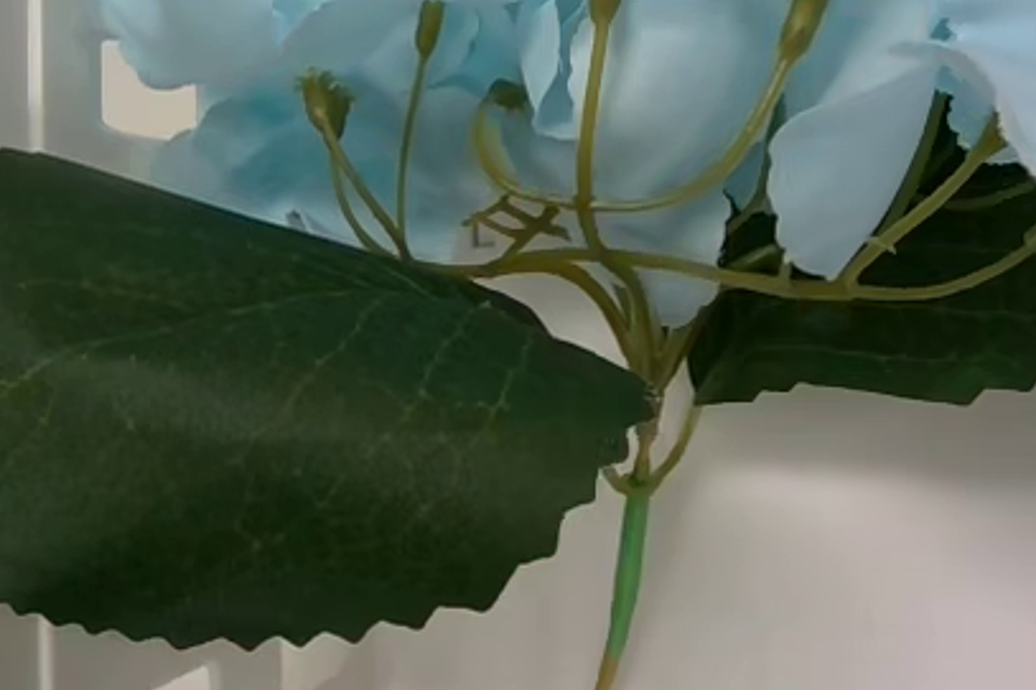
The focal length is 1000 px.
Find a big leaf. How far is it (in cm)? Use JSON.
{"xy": [31, 385], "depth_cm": 10.4}
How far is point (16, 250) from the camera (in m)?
0.11
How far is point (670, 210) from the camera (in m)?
0.12
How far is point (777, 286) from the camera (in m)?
0.12
